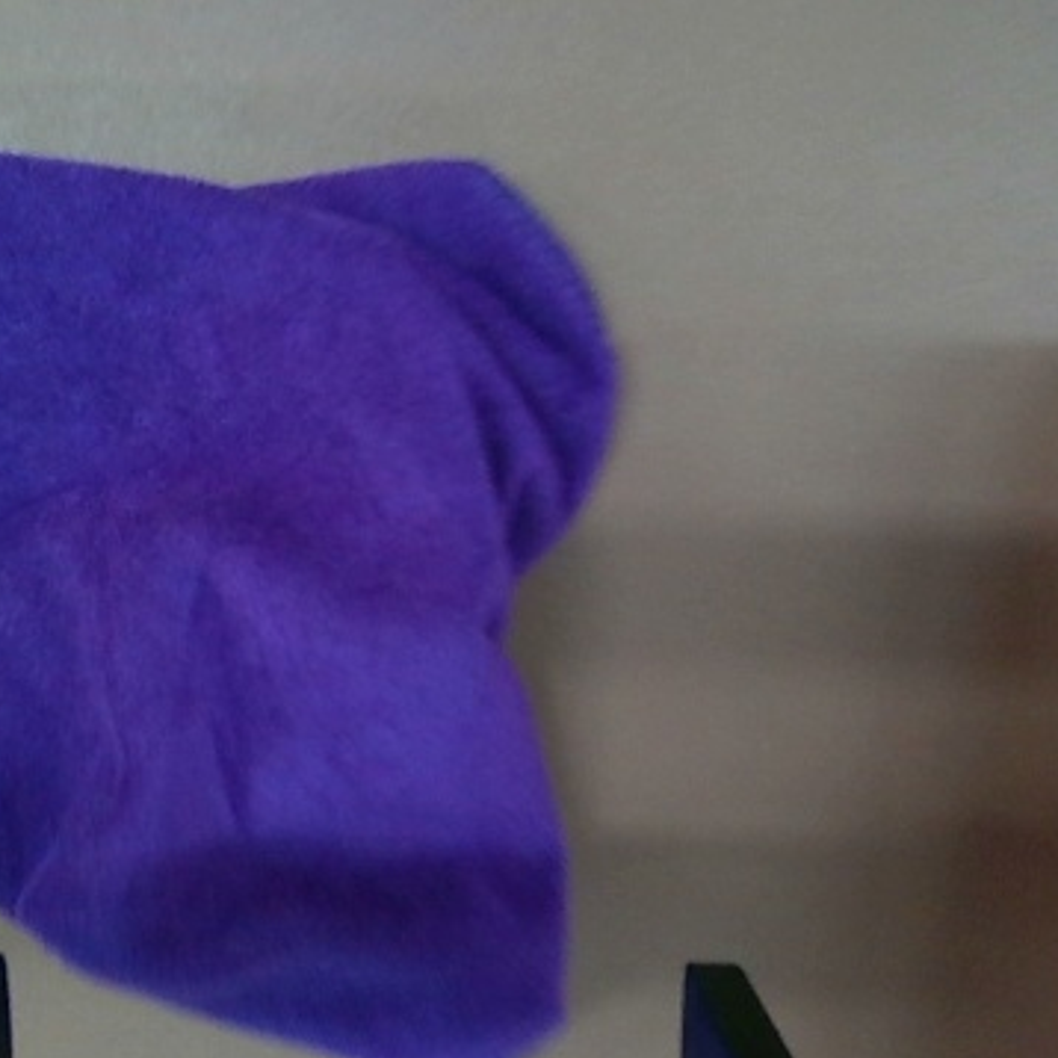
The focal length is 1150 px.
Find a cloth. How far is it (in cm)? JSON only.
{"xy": [146, 492], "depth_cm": 22.8}
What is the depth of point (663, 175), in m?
0.228
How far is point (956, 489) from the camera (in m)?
0.237
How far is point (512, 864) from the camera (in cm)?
22.3
